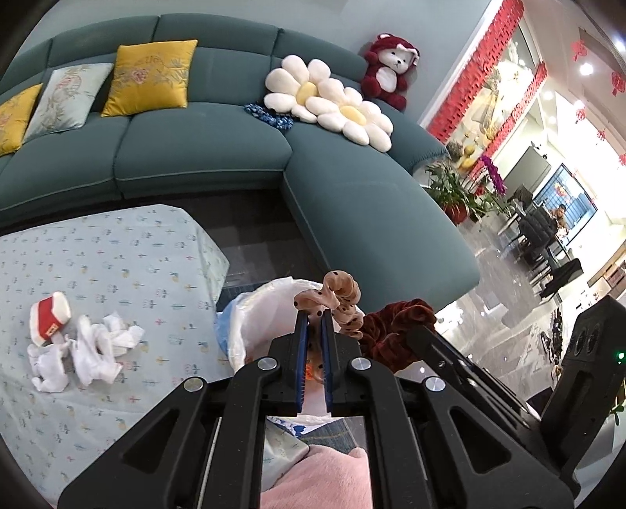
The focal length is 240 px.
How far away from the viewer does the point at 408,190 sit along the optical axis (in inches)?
39.42

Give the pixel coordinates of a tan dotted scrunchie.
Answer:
(337, 299)

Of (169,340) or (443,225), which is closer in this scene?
(169,340)

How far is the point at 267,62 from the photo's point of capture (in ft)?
3.379

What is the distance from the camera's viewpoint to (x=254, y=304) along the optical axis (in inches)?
14.77

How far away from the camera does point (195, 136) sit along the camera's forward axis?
2.392 feet

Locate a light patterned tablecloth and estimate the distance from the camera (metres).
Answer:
(117, 251), 0.340 metres

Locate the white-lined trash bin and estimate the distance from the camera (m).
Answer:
(250, 313), 0.375 m

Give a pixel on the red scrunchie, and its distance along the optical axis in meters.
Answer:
(396, 324), 0.178 meters

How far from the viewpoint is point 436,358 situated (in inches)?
5.14

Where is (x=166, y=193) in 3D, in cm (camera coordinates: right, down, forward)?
(-56.9, -23.4, 78.5)

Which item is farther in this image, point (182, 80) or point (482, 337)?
point (482, 337)

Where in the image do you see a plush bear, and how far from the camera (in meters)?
[390,70], 1.312 meters

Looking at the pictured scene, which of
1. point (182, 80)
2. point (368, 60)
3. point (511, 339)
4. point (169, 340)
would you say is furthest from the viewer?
point (511, 339)

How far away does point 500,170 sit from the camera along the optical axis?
3.416 metres

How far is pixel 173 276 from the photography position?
366 mm

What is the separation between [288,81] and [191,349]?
1321 mm

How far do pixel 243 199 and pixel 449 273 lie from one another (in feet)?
3.338

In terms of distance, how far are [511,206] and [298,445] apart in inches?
180.40

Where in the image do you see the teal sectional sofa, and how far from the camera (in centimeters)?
(219, 157), 77.1 centimeters

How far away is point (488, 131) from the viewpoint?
1.709 metres

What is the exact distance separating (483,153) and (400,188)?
199.3cm

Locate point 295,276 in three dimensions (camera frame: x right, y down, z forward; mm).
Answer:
(-78, 94, 1023)
